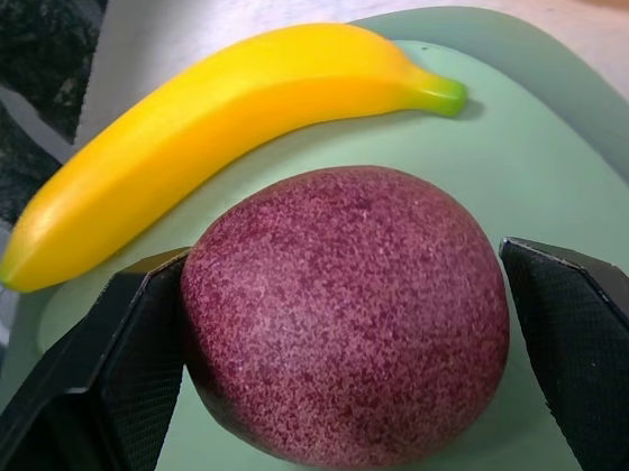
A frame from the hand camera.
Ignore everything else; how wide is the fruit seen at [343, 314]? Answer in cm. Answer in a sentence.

For the fruit seen at [343, 314], the width is 5.6 cm.

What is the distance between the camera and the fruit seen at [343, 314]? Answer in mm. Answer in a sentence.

The fruit seen at [343, 314] has a depth from the camera of 66 mm.

